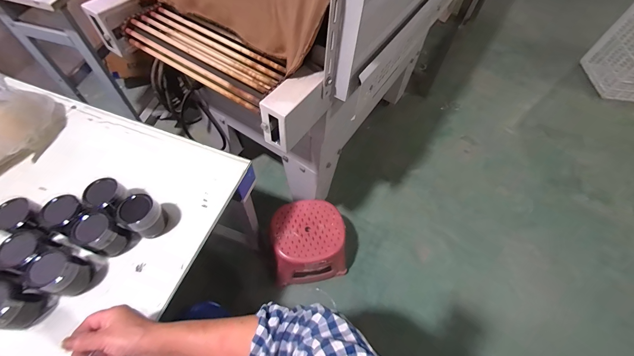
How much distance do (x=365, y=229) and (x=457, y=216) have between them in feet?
1.307

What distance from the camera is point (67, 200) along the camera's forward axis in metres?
0.529

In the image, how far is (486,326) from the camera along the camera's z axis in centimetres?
106.8

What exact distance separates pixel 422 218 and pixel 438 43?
1.285 m

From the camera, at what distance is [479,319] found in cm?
107.9

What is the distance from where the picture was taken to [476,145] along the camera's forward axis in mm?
1451

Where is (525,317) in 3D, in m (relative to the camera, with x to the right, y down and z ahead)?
(0.775, 0.518, 1.052)

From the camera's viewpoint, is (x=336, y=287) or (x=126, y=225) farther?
(x=336, y=287)

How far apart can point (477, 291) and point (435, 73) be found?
1.132 metres

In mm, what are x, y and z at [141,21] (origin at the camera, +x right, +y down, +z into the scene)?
(-420, -376, 679)

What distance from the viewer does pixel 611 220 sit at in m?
1.335

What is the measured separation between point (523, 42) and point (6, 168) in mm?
2670

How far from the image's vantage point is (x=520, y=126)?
155.4 cm

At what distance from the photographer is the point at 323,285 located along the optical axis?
3.606ft

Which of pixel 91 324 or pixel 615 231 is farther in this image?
pixel 615 231

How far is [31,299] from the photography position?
1.578 ft

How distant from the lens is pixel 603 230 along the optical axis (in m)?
1.339

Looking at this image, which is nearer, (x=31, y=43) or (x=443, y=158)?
(x=31, y=43)

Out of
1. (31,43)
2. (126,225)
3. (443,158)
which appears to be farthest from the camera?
(443,158)

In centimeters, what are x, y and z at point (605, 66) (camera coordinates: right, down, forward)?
(171.2, -66.4, 168.1)

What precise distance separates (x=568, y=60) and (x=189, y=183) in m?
2.471

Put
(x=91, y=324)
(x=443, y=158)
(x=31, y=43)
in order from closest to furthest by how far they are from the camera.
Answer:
(x=91, y=324) < (x=31, y=43) < (x=443, y=158)

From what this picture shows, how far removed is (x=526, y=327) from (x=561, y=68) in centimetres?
172.0
